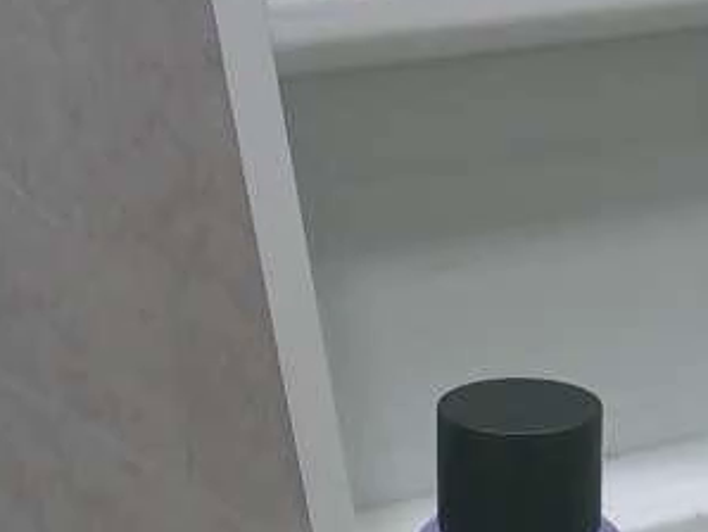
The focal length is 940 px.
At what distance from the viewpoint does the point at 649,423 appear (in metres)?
0.464

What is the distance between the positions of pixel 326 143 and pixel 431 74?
57 mm

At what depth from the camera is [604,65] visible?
0.446 metres

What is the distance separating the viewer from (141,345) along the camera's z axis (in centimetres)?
43.2

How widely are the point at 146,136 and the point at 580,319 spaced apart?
8.59 inches

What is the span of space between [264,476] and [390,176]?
5.96 inches

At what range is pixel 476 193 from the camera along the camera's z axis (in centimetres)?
44.6

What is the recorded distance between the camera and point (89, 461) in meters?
0.433

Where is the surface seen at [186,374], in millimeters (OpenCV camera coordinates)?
(-75, 50, 434)

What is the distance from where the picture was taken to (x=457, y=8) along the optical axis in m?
0.343

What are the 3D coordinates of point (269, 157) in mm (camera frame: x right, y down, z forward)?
(-28, -36, 331)

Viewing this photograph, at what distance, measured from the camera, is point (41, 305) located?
42.8 centimetres

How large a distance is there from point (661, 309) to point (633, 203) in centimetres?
5.6

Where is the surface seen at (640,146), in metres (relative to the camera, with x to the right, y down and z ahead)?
(0.139, -0.058, 0.452)

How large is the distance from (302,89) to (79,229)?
11.5 cm

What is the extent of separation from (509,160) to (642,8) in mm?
109

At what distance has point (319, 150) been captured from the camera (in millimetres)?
436

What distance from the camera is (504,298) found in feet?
1.482
